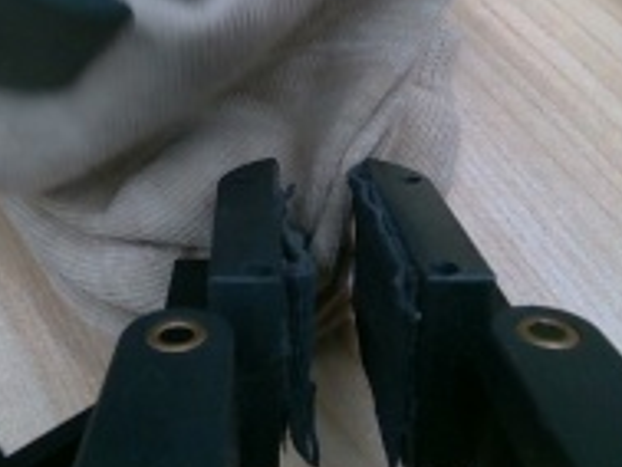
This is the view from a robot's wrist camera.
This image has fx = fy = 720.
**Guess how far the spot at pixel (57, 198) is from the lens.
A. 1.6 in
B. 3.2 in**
B. 3.2 in

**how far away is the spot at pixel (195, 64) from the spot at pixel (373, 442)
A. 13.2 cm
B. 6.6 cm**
B. 6.6 cm

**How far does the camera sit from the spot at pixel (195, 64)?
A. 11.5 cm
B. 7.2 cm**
B. 7.2 cm

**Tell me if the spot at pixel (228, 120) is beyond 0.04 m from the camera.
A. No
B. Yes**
B. Yes

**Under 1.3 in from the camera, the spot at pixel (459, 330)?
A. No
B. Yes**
A. No

